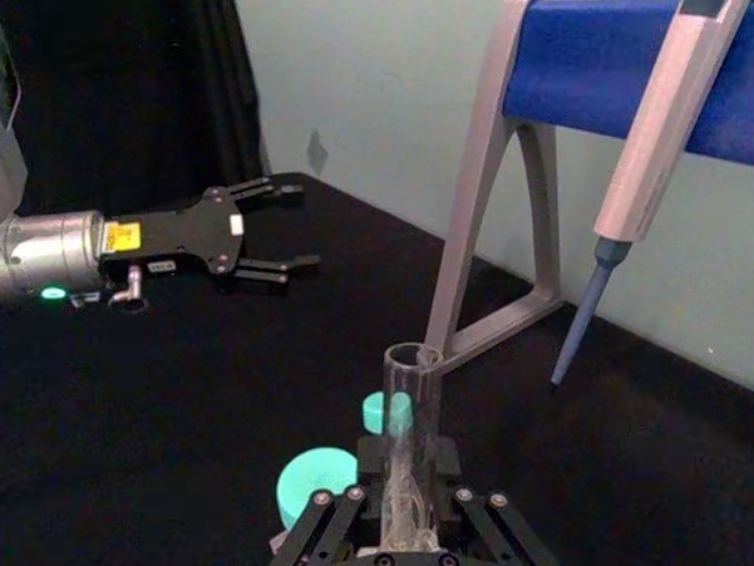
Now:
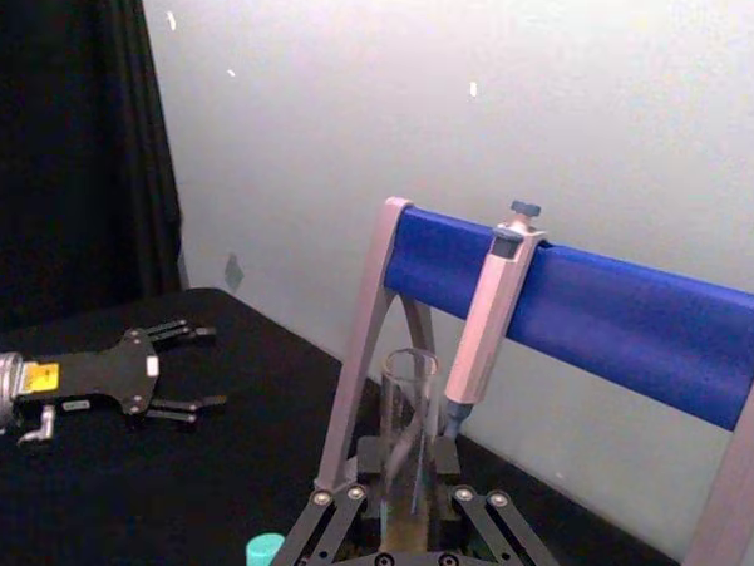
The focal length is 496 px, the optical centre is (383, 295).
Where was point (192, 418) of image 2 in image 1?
[283, 278]
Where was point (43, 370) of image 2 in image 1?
[124, 230]
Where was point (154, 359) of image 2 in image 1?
[239, 218]
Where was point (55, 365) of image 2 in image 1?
[136, 225]
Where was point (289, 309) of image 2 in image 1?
[378, 184]
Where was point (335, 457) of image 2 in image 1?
[443, 326]
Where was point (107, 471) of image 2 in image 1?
[204, 343]
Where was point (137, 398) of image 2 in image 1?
[223, 257]
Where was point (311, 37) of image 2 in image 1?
out of view
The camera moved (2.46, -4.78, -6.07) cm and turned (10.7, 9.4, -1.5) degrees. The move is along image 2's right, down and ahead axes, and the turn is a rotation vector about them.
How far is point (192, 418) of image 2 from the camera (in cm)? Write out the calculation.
Match in image 1: (283, 278)
Lens distortion: small
Without the rotation = (283, 278) rotated by (-10.7, -9.4, 1.5) degrees = (192, 369)
Shift in y = 369 - 418 = -49 px
Pixels from centre = 369 - 295 = 74 px
Depth = (focal length × move down - pixels from centre × move ahead) / shift = (496 × (-4.78) - 74 × (-6.07)) / (-49) = (-2370.88 - (-449.18)) / (-49) = -1921.7 / (-49) = 39.2 cm
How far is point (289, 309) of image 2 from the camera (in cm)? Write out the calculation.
Match in image 1: (378, 184)
Lens distortion: small
Without the rotation = (378, 184) rotated by (-10.7, -9.4, 1.5) degrees = (298, 277)
Shift in y = 277 - 309 = -32 px
Pixels from centre = 277 - 295 = -18 px
Depth = (focal length × move down - pixels from centre × move ahead) / shift = (496 × (-4.78) - (-18) × (-6.07)) / (-32) = (-2370.88 - 109.26) / (-32) = -2480.14 / (-32) = 77.5 cm
